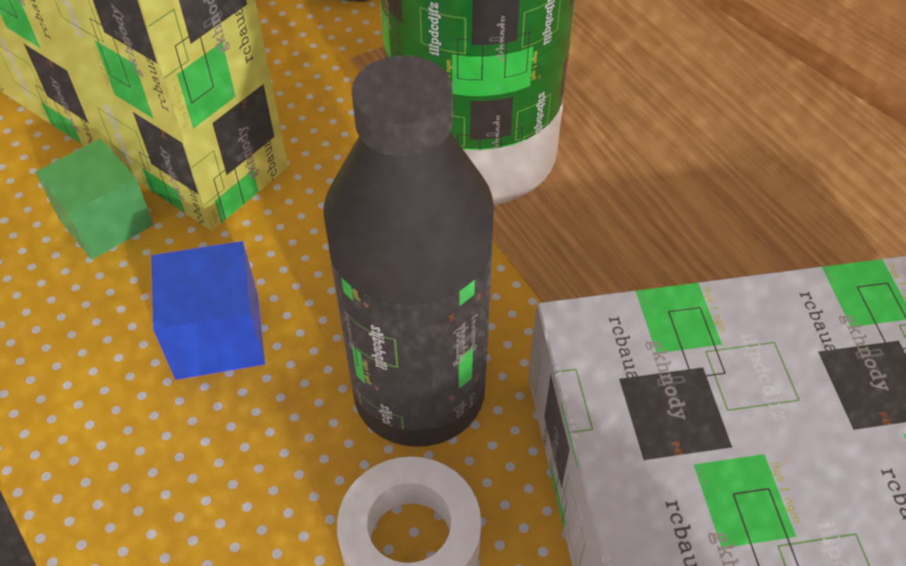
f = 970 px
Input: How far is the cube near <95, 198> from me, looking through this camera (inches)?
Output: ~17.6 inches.
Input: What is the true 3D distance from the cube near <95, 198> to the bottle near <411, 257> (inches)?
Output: ~8.1 inches.
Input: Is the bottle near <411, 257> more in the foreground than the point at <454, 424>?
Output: Yes.
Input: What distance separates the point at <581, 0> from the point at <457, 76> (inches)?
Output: ~7.9 inches.
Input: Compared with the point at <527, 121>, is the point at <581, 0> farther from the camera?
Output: Yes.
